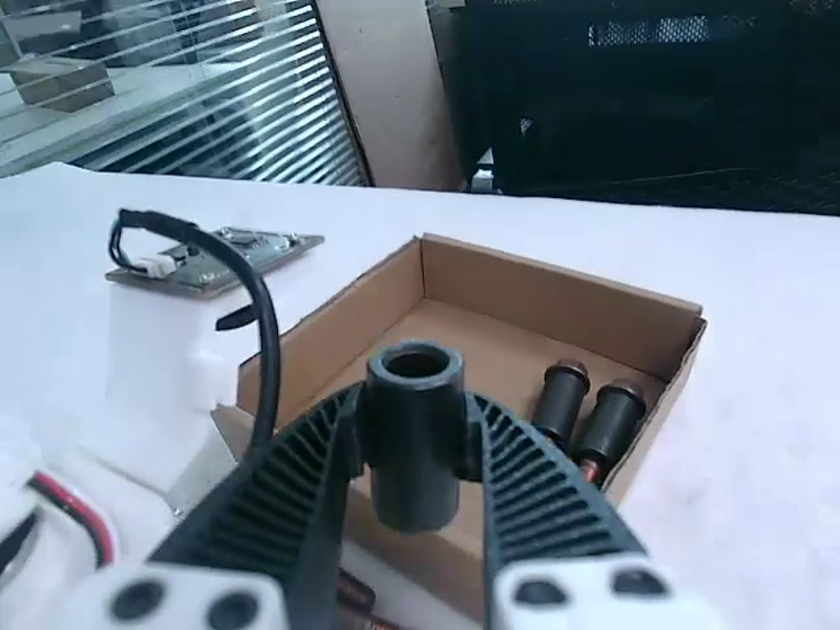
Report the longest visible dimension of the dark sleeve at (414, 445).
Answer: 4.1 cm.
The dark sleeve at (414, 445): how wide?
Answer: 2.3 cm.
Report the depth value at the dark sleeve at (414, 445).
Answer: 11.7 cm.
